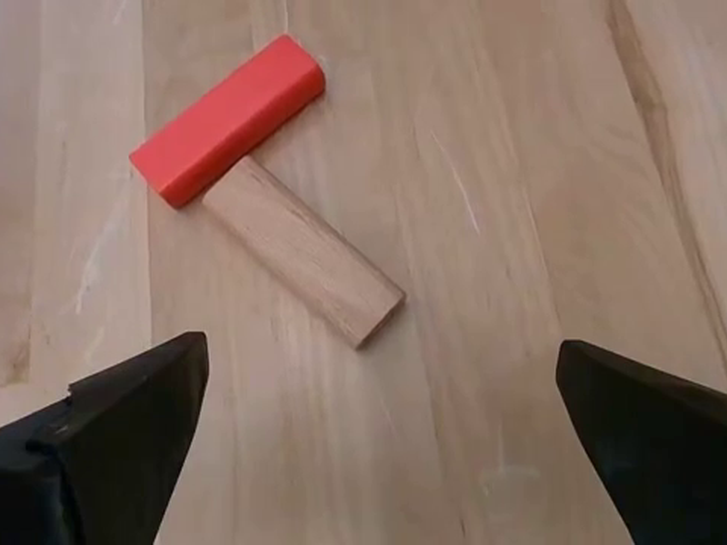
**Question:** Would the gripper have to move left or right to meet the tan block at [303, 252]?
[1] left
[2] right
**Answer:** 1

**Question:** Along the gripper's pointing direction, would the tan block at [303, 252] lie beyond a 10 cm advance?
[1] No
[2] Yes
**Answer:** 1

